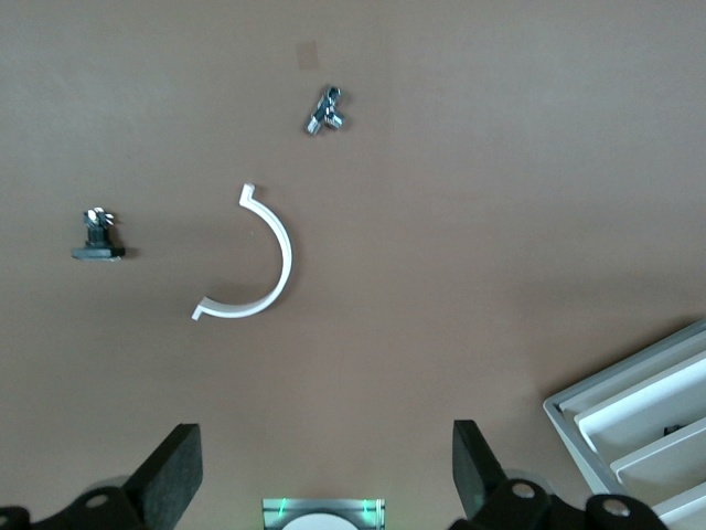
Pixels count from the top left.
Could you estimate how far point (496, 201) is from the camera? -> Looks like 53.9 cm.
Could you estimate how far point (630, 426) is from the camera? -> Looks like 52.3 cm.
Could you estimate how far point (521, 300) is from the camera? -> Looks like 57.6 cm.
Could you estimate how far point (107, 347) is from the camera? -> Looks like 59.6 cm.
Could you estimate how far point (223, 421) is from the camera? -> Looks like 62.9 cm.
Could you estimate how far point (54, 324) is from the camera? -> Looks like 58.6 cm.
